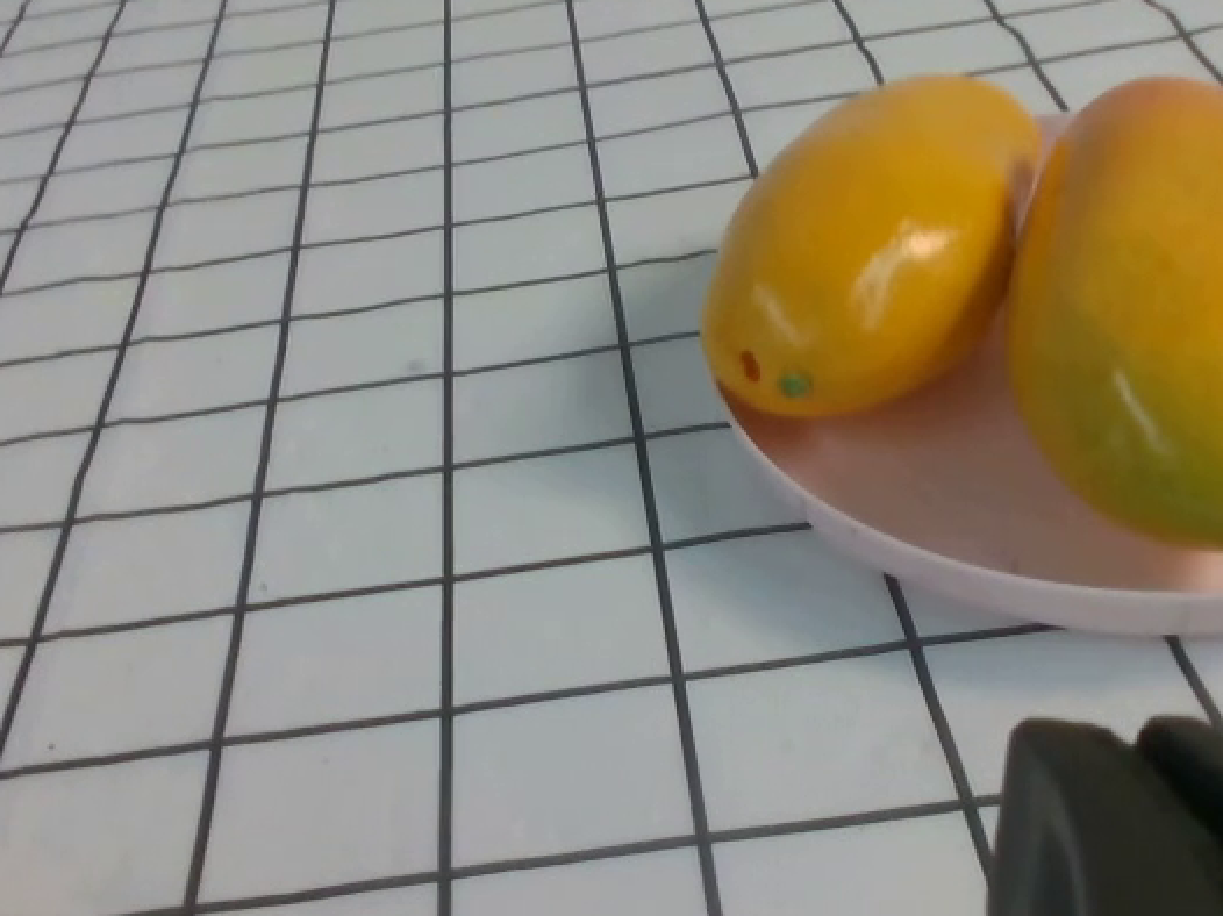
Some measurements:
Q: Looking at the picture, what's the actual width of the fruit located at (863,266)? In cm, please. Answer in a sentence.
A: Measured across, the fruit located at (863,266) comes to 6.2 cm.
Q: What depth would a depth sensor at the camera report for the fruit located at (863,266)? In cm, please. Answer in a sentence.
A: By my estimate, the fruit located at (863,266) is 29.7 cm from the camera.
